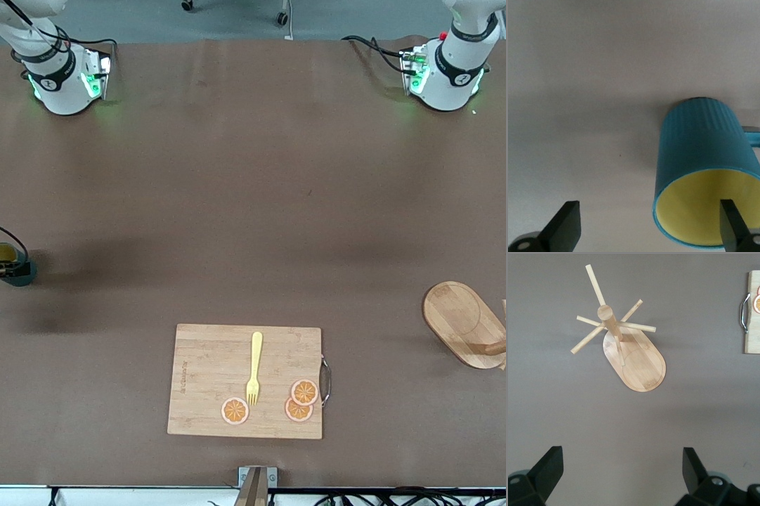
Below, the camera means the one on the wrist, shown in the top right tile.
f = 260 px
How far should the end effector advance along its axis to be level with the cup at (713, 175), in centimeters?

8.2cm

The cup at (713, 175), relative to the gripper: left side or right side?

Right

